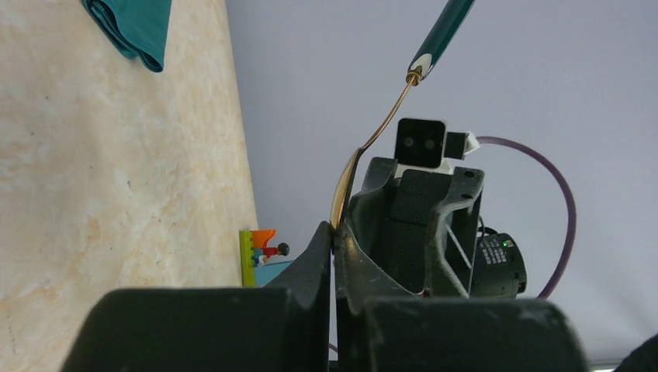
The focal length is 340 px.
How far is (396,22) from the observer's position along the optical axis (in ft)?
2.21

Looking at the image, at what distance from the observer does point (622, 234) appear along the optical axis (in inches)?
29.01

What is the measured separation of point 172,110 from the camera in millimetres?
384

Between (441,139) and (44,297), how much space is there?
300mm

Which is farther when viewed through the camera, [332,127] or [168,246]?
[332,127]

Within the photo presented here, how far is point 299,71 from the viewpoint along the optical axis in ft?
2.27

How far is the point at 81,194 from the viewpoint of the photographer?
239mm

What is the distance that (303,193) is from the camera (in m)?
0.74

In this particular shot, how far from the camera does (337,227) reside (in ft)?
0.44

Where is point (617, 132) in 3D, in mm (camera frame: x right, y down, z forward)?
(595, -114, 697)

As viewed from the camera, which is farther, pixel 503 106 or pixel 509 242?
pixel 503 106

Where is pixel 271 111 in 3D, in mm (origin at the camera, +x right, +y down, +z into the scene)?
(-134, -158, 708)

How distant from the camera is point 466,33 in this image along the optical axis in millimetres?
672

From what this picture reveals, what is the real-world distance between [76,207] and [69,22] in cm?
13.6

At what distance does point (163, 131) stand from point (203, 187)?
0.355 ft

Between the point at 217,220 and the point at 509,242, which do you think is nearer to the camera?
the point at 509,242

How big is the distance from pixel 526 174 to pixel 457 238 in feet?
1.96

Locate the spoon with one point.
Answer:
(371, 139)
